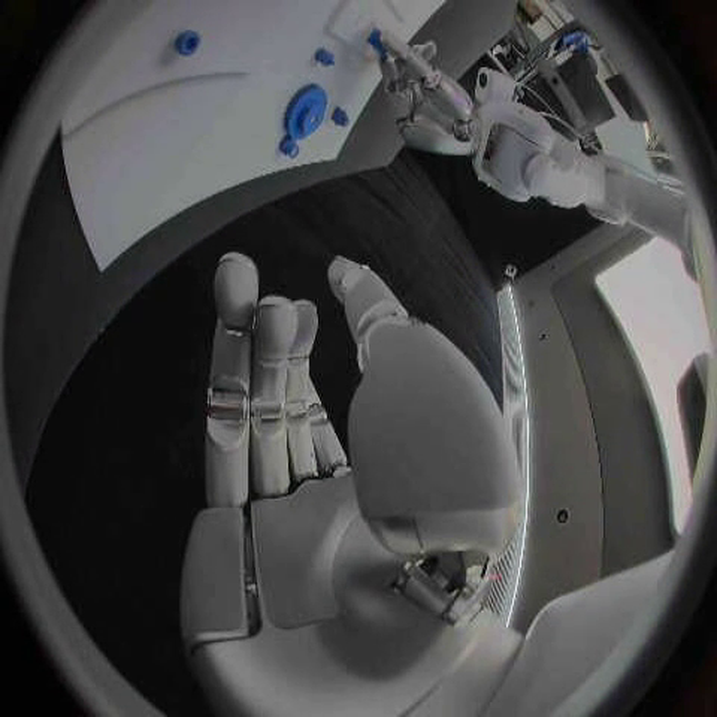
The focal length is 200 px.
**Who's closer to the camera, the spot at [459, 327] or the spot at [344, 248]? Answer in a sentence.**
Looking at the spot at [459, 327] and the spot at [344, 248], what sits nearer the lens is the spot at [344, 248].

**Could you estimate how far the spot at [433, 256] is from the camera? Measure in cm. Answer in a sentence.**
Along the camera's viewing axis, the spot at [433, 256] is 146.9 centimetres out.

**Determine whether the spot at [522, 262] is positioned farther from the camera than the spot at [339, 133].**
yes

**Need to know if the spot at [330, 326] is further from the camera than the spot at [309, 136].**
yes

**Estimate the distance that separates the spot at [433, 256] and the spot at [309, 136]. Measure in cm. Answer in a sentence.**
In the real scene, the spot at [433, 256] and the spot at [309, 136] are separated by 149.8 centimetres, point to point.

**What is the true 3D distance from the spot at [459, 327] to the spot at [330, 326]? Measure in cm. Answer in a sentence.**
In the real scene, the spot at [459, 327] and the spot at [330, 326] are separated by 107.3 centimetres, point to point.

